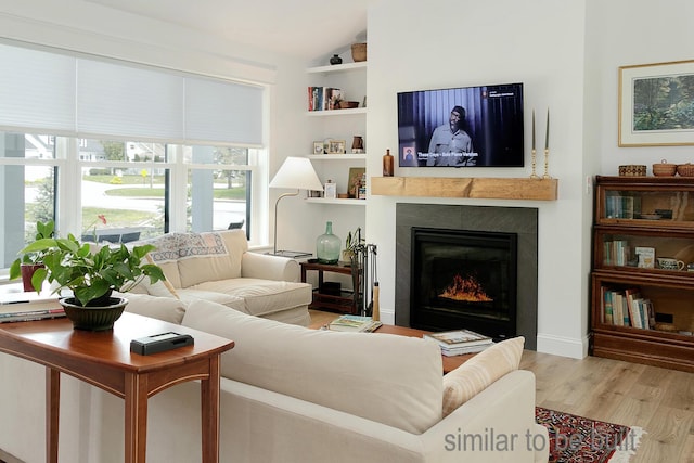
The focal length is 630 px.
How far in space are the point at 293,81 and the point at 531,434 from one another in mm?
4856

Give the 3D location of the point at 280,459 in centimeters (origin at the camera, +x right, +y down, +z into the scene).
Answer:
(-18, 61, 168)

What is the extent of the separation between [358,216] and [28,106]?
127 inches

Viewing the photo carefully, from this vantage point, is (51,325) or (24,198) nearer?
(51,325)

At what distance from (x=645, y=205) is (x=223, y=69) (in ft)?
11.9

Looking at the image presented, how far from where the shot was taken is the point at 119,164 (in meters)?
4.92

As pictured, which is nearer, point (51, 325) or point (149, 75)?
point (51, 325)

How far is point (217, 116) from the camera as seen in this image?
18.5 ft

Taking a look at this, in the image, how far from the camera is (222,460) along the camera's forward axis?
1.83 m

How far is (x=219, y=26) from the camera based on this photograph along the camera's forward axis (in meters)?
5.32

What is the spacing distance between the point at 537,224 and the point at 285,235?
2595mm

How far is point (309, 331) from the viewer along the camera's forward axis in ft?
6.03

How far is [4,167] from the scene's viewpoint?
13.8 feet

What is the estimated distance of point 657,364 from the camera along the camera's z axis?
4402mm

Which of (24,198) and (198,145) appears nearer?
(24,198)

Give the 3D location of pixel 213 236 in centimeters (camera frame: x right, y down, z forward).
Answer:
(-112, 5, 523)

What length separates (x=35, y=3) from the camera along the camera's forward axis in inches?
166

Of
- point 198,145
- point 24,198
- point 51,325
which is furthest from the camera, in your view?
point 198,145

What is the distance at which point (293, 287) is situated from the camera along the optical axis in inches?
193

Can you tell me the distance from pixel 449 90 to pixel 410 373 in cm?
369

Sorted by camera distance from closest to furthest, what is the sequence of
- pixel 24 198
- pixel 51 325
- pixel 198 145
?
pixel 51 325
pixel 24 198
pixel 198 145

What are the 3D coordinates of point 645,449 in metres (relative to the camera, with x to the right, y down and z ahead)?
(1.43, 1.04, 3.00)

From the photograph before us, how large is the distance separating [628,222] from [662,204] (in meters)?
0.26
